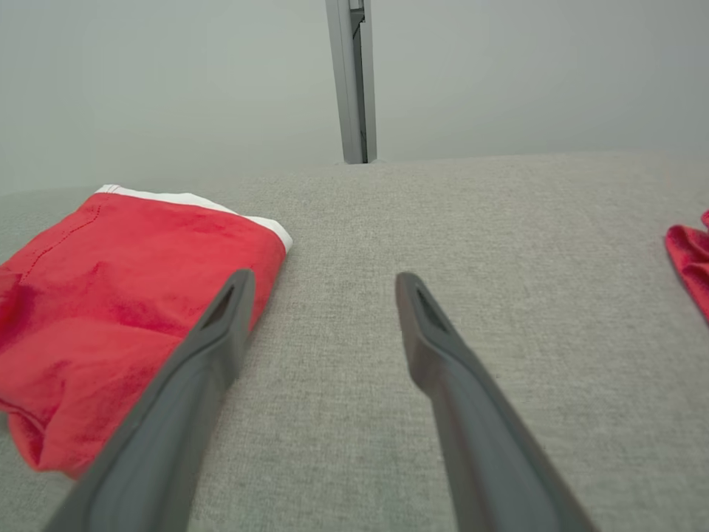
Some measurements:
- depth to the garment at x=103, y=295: 6.9in
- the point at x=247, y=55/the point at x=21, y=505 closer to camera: the point at x=21, y=505
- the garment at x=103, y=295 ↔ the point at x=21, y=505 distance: 3.7in
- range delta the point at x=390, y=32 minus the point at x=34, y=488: 16.4in
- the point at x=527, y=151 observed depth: 25.2in
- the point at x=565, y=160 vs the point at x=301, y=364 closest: the point at x=301, y=364
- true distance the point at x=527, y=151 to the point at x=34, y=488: 28.5in
